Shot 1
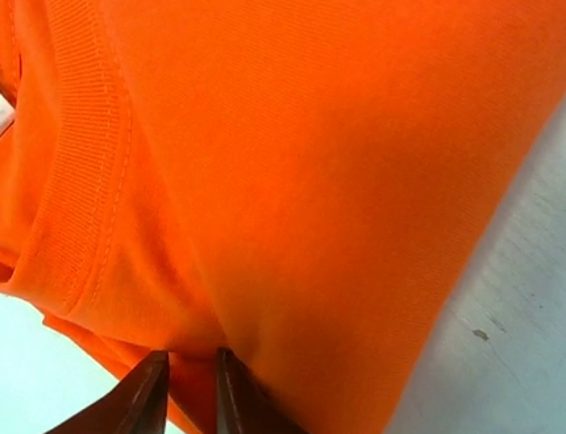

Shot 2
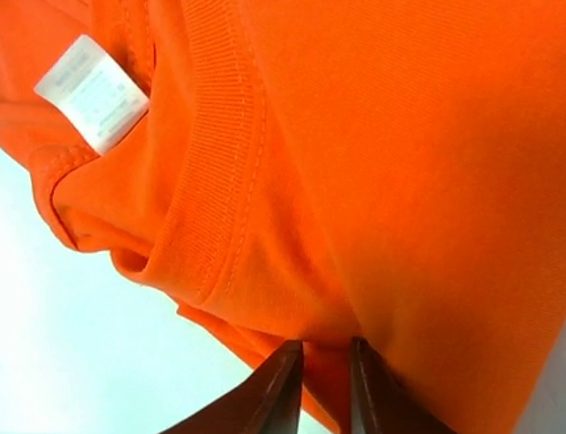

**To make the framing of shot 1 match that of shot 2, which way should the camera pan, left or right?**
Left.

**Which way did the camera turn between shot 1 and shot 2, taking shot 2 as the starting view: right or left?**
Right.

